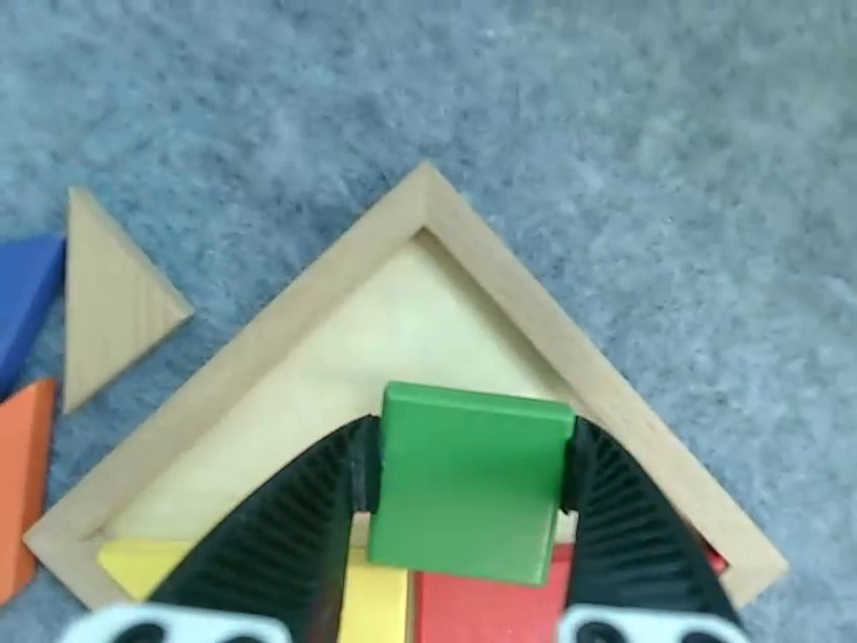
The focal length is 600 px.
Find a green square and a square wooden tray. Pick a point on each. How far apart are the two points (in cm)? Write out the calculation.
Green square: at (466, 490), depth ≈ 11.7 cm
Square wooden tray: at (524, 292), depth ≈ 13.1 cm
Difference across the image ≈ 4.1 cm
Depth difference = 13.1 − 11.7 = 1.4 cm
Straight-line distance = √(difference across the image² + depth difference²) = √(4.1² + 1.4²) = 4.3 cm
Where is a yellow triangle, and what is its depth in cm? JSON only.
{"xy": [376, 611], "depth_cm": 13.3}
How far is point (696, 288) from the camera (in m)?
0.140
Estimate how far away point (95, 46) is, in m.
0.132
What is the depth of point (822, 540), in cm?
14.4
